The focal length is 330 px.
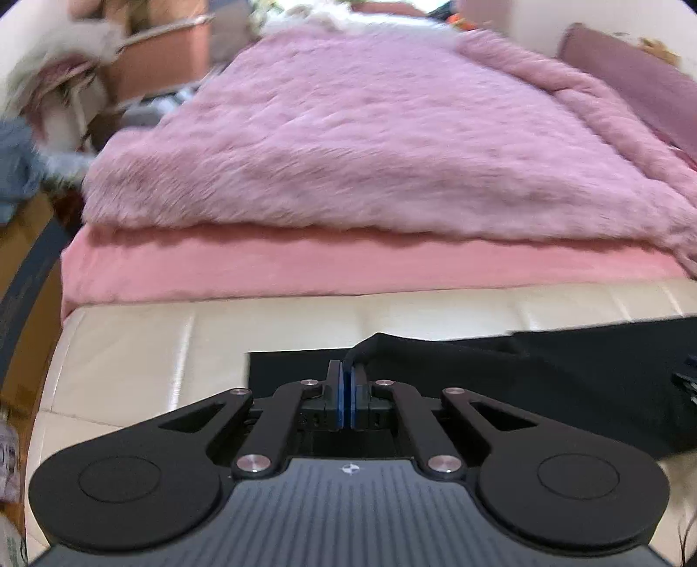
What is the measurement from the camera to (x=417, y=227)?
0.40 m

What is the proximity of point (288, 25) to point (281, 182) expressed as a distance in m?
1.77

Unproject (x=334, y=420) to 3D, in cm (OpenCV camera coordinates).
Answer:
(-0.5, 4.2, 9.9)

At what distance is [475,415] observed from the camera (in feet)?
0.26

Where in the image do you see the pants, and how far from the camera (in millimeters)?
[545,384], 300 millimeters

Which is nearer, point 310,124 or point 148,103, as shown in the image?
point 310,124

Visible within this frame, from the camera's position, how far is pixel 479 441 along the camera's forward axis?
6.8cm

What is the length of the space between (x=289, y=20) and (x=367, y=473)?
2145 millimetres

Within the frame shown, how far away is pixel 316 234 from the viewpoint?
0.40m

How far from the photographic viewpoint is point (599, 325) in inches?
13.82

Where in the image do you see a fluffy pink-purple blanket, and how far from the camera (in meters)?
(370, 144), 0.384 meters

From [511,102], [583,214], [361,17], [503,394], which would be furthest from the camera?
[361,17]

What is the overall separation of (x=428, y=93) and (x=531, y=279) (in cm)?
55.6

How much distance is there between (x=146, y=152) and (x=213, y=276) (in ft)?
0.63

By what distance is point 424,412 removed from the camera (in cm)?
8.5

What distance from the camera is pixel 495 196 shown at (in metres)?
0.39

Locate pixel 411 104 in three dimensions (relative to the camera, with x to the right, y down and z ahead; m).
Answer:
(0.131, -0.393, 0.594)

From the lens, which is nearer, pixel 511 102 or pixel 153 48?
pixel 511 102

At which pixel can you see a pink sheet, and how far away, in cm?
[305,270], 39.1 cm

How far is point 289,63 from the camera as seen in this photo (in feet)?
3.14
